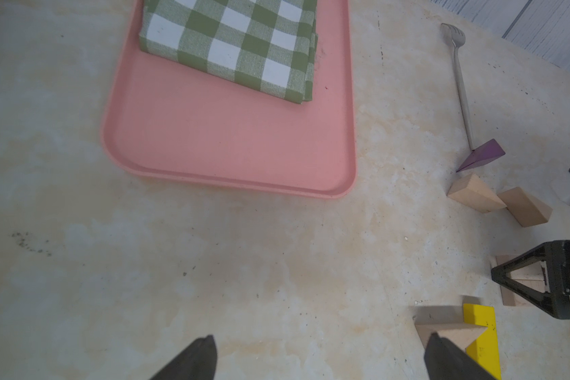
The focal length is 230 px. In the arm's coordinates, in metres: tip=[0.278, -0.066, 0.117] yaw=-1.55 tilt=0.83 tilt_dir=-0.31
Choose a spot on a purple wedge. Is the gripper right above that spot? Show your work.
Purple wedge: pixel (483, 158)
Where the gripper would land: (269, 312)
Offset right in the image ~ 0.263 m
Offset up in the image ~ 0.166 m
Image right, in the arm's axes = (cos(yaw), sin(yaw)) = (cos(-1.55), sin(-1.55)) = (0.021, -1.000)
Image up, in the arm's axes = (-sin(yaw), cos(yaw)) = (1.000, 0.021)
Move = offset right * image right + offset up * image up = 0.263 * (0.021, -1.000) + 0.166 * (1.000, 0.021) = (0.172, -0.260) m
New position = tip + move = (0.278, -0.066) + (0.172, -0.260) = (0.450, -0.326) m
Length of the move = sqrt(0.172**2 + (-0.260)**2) = 0.312 m
Lined up (within 0.02 m)? 0.312 >= 0.02, so no
